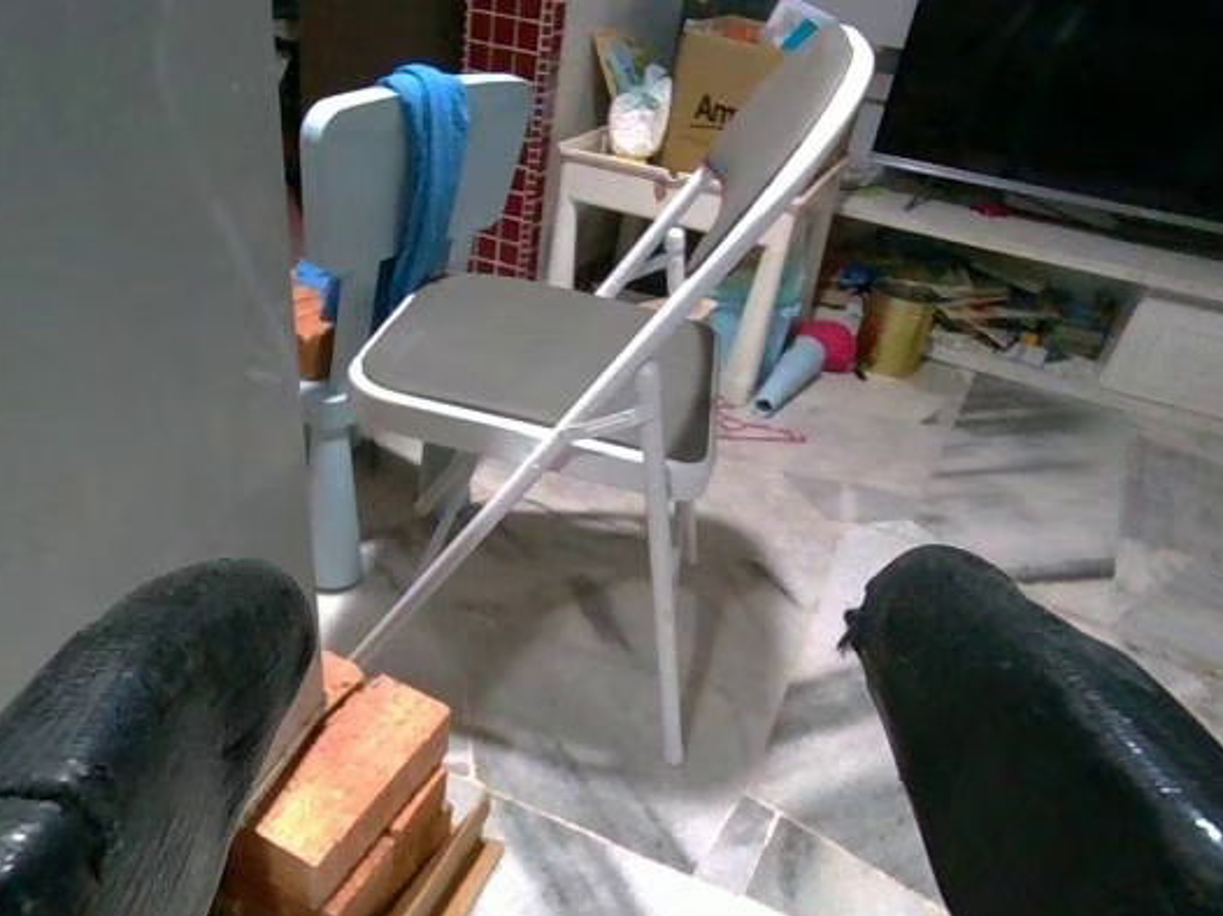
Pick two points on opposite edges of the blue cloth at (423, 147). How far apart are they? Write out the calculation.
Physical size ≈ 23.5 cm
Opposite edges: (420, 287), (425, 67)
Apparent size = √((425 − 420)² + (287 − 67)²) = 220 px
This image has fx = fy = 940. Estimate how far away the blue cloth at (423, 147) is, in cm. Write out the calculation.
Depth = focal length × physical size / apparent size = 940 × 23.5 / 220 = 100.4 cm
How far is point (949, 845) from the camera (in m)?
0.084
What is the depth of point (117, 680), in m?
0.069
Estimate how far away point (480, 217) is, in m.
1.160
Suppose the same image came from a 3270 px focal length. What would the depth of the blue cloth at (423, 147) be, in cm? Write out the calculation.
Depth = focal length × physical size / apparent size = 3270 × 23.5 / 220 = 349.3 cm
